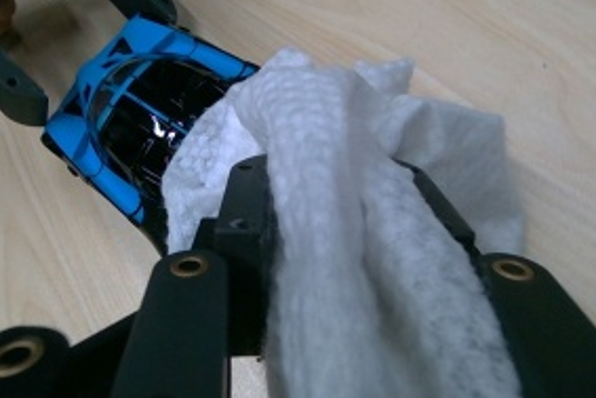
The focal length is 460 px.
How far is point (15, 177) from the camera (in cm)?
20.3
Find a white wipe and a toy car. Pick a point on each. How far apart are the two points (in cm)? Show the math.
White wipe: at (384, 344), depth ~ 6.5 cm
Toy car: at (159, 74), depth ~ 16.5 cm
Offset in the image plane ~ 8.1 cm
Depth offset = 16.5 - 6.5 = 10.0 cm
Total distance = sqrt(offset in the image plane**2 + depth offset**2) = sqrt(8.1**2 + 10.0**2) = 12.9 cm
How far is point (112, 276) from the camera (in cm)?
15.8
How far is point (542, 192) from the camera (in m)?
0.124
